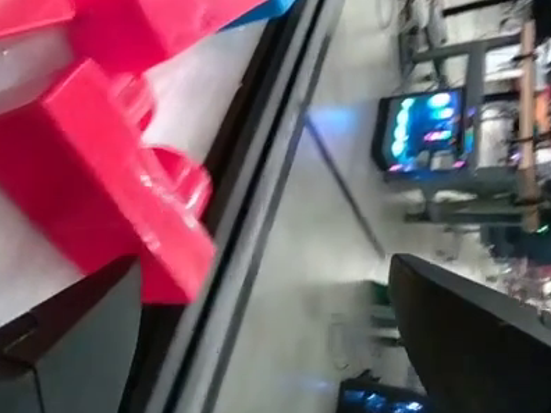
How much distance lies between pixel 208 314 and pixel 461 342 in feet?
0.299

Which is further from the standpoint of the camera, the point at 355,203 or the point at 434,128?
the point at 434,128

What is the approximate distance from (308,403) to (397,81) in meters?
2.487

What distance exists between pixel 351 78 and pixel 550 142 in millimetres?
1465

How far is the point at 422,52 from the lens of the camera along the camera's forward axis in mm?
3945

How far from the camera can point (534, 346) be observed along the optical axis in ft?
0.225

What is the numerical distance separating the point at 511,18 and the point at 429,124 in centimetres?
153.6

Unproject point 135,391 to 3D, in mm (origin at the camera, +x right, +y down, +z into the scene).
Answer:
(-42, 55, 129)

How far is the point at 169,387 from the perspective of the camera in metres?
0.134

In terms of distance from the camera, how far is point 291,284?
206.9 cm

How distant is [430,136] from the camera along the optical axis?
311.6cm

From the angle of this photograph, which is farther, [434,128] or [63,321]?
[434,128]

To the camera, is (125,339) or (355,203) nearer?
(125,339)

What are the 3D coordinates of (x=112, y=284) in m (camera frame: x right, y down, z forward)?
(-0.031, 0.015, 0.082)

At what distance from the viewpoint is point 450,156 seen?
310.3 cm

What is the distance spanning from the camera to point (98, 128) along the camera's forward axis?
3.90 inches

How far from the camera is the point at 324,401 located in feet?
7.750

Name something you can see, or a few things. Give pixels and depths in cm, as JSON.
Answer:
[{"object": "red block", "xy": [93, 181], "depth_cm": 9.9}]
